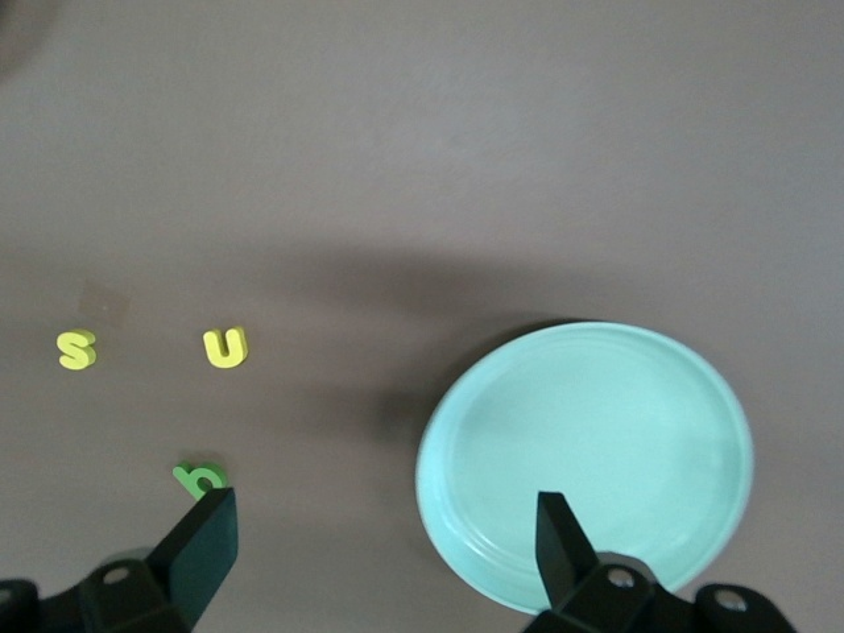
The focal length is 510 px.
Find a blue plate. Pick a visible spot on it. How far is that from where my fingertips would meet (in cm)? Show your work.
Where the fingertips would meet: at (391, 504), depth ≈ 16.4 cm
Blue plate: at (602, 414), depth ≈ 31.9 cm
Forward = object depth − fingertip depth = 31.9 − 16.4 = 15.5 cm
Right of the fingertips ≈ 12.2 cm
Down from the fingertips ≈ 0.1 cm
Straight-line distance = √(forward² + right² + down²) = √(15.5² + 12.2² + 0.1²) = 19.7 cm
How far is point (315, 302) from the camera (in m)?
0.315
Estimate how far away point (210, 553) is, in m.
0.131
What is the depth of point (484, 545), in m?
0.339
